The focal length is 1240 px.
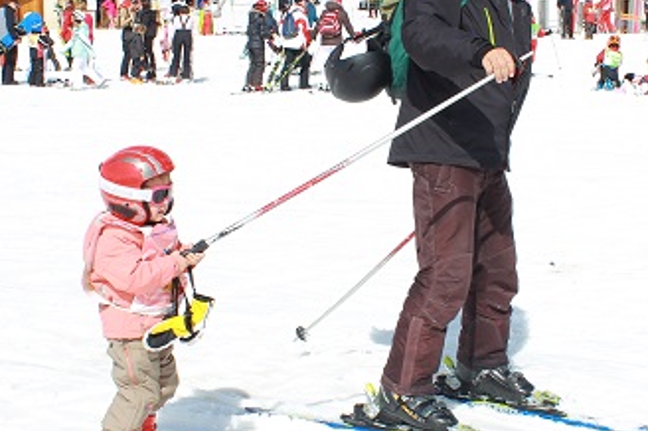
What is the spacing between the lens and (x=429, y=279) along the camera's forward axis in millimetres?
4549

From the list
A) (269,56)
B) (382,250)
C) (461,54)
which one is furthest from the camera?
(269,56)

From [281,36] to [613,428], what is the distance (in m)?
16.5

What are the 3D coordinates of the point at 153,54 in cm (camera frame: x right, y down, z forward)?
(-328, -310, 2401)

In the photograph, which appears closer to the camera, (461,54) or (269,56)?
(461,54)

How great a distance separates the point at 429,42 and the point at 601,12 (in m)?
28.3

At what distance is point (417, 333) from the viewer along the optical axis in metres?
4.54

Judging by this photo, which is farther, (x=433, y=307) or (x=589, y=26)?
(x=589, y=26)

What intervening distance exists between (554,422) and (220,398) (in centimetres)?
141

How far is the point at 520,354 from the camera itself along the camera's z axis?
6.10m

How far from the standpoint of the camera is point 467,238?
4526 mm

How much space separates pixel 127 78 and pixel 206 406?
1962 cm

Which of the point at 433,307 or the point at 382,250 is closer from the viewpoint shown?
the point at 433,307

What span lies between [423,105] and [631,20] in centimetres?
2959

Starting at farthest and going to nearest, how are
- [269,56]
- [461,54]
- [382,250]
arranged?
1. [269,56]
2. [382,250]
3. [461,54]

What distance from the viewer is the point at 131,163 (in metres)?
3.87

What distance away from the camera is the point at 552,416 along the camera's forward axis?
496cm

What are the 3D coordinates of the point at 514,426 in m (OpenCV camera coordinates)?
(0.75, 0.83, 4.86)

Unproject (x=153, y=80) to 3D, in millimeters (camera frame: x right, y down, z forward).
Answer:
(-3248, -2575, 23746)

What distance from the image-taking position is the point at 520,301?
726 cm

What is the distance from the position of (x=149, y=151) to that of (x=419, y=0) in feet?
3.78

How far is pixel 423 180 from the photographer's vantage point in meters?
4.53

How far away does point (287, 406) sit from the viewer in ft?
16.9
